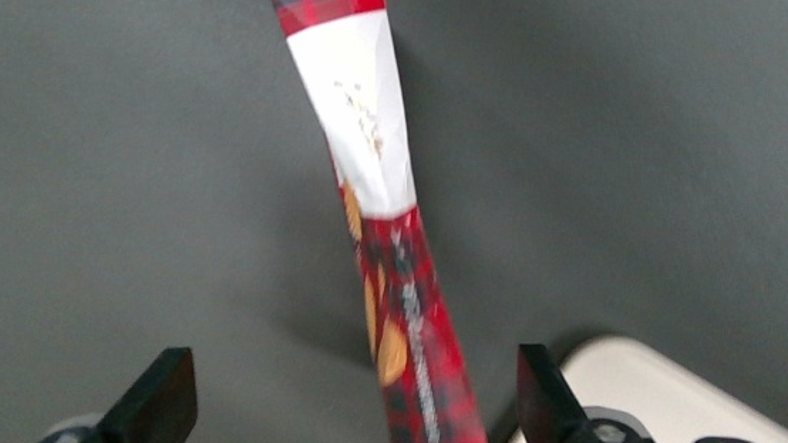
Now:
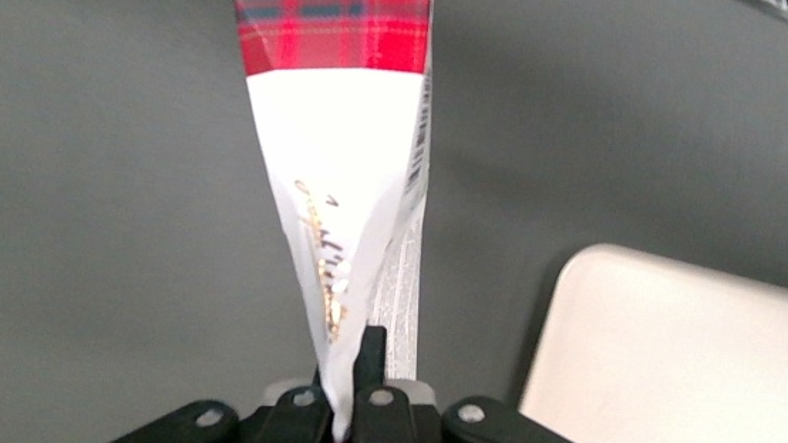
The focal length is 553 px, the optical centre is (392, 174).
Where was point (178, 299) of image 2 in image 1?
[66, 251]
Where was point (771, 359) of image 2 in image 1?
out of view
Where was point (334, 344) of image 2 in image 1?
moved
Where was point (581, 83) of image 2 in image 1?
[671, 122]
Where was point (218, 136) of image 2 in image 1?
[175, 51]
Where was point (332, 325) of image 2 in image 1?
moved
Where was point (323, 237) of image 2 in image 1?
moved
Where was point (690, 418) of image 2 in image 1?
out of view
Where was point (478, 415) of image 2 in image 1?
on the gripper
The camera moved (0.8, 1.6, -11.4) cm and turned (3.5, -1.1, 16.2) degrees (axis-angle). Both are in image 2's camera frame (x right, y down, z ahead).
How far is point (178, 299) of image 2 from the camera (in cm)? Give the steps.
Match in image 1: (66, 251)
Lens distortion: small
Corrected for the turn = (66, 251) rotated by (-3.5, 1.1, -16.2) degrees = (114, 372)
Disparity in y = 372 − 299 = 73 px
Pixels from centre = 372 − 174 = 198 px
Depth = (focal length × move down − pixels from centre × move ahead) ÷ disparity = (553 × 1.6 − 198 × (-11.4)) ÷ 73 = (884.8 − (-2257.2)) ÷ 73 = 3142 ÷ 73 = 43.0 cm
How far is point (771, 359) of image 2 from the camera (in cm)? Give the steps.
Match in image 1: out of view, so can't triangulate
Depth ≈ 44.7 cm
